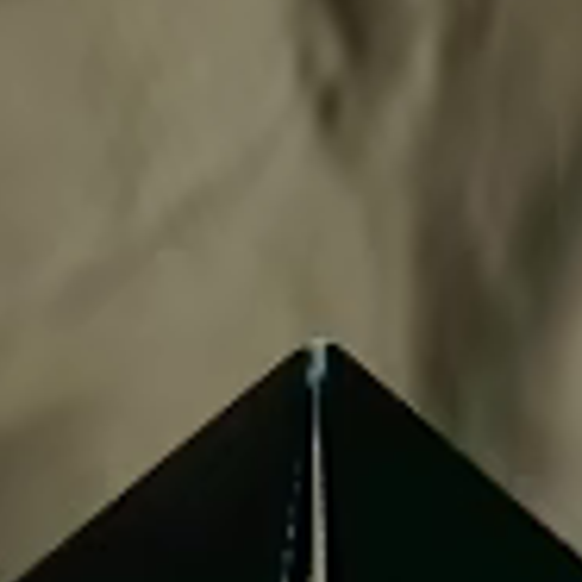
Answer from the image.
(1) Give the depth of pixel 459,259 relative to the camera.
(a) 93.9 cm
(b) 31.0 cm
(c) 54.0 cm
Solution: (b)
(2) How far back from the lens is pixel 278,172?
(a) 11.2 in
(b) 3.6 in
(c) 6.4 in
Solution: (a)
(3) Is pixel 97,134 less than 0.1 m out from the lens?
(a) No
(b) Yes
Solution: (a)
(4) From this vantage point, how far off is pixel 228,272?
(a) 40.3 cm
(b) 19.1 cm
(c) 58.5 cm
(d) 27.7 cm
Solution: (d)
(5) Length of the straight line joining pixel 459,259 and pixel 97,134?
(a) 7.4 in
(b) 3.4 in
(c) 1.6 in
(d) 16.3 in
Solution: (b)
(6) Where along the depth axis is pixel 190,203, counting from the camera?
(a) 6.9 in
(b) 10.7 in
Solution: (b)
